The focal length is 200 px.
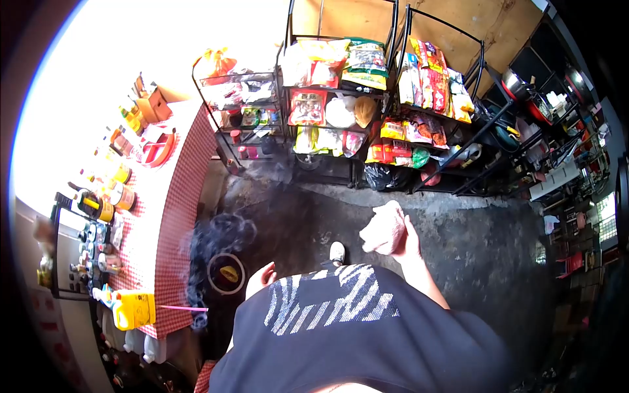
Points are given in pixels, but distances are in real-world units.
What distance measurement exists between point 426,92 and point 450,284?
1557mm

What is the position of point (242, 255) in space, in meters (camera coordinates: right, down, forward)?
(-0.585, 0.382, 1.317)

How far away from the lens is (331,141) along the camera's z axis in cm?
120.5

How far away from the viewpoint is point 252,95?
2.933 ft

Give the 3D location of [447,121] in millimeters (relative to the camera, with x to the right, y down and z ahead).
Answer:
(784, -516, 1038)

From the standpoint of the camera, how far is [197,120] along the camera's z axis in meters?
0.828

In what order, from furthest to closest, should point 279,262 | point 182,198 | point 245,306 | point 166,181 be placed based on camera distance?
point 279,262 > point 182,198 > point 166,181 > point 245,306

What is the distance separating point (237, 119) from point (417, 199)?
4.970ft

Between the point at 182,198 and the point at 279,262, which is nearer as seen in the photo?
the point at 182,198

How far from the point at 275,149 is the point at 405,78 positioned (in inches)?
44.27

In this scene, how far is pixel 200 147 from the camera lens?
35.20 inches

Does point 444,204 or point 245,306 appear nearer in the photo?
point 245,306

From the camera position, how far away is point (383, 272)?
32.1 cm

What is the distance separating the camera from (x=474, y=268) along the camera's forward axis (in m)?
1.466

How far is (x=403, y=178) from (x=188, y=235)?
4.767ft

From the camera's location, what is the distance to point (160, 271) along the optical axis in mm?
600

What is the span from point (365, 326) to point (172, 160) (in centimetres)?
96.1

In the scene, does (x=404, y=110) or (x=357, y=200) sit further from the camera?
(x=357, y=200)

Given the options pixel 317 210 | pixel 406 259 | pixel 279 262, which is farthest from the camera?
pixel 317 210

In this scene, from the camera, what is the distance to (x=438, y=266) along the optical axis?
145.2 cm

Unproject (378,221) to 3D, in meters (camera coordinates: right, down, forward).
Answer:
(0.143, 0.051, 0.519)

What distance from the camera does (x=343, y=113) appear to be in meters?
0.929

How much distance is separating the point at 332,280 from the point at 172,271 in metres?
0.798
